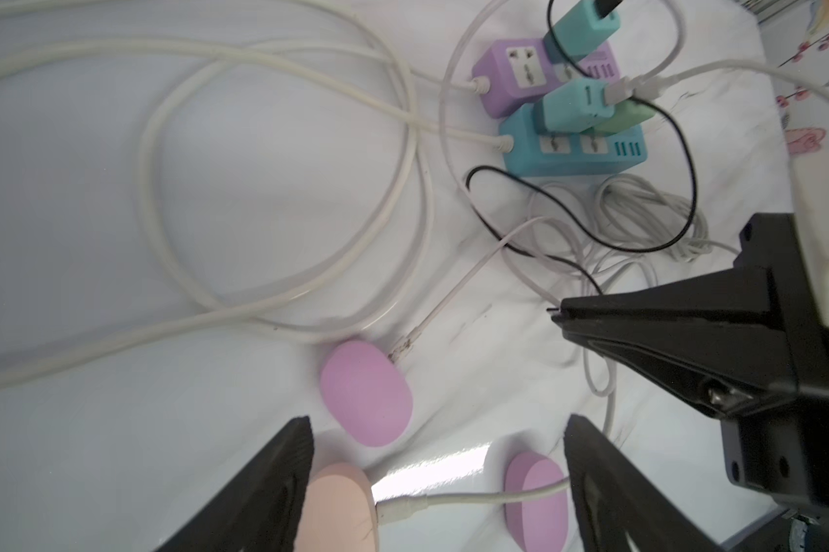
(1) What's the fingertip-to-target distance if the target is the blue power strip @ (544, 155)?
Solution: It measures 0.231 m.
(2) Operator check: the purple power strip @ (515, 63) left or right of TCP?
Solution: Should be right.
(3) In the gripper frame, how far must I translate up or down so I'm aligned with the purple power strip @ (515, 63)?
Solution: Shift 0.095 m up to line up.
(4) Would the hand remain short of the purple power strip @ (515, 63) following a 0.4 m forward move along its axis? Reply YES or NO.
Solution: NO
